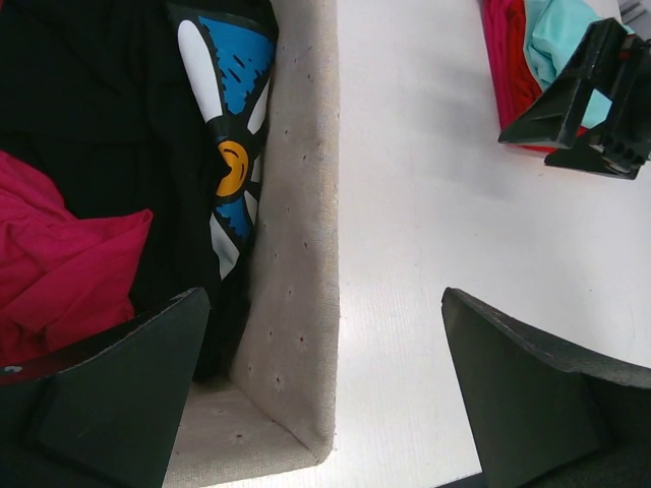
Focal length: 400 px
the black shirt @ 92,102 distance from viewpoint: 25.3 centimetres
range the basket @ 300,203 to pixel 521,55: 46.5 centimetres
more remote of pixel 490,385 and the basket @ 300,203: the basket @ 300,203
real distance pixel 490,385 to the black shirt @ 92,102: 27.7 centimetres
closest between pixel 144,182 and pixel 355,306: pixel 144,182
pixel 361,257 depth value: 40.2 centimetres
